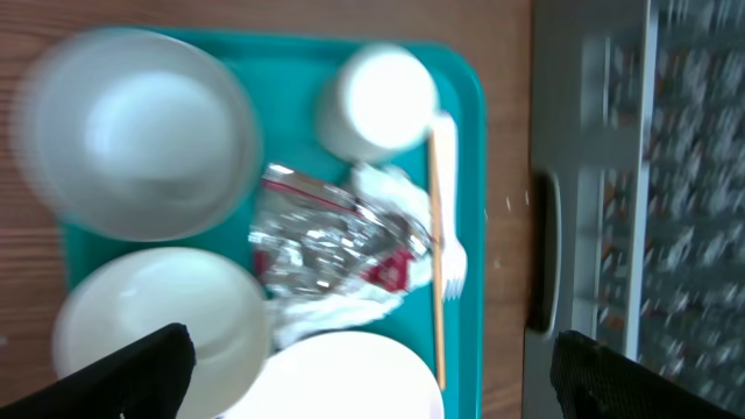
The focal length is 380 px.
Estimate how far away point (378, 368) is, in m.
0.320
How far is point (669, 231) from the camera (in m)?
0.380
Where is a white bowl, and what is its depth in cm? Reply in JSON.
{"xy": [167, 285], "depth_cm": 26.6}
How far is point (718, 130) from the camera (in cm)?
34.4
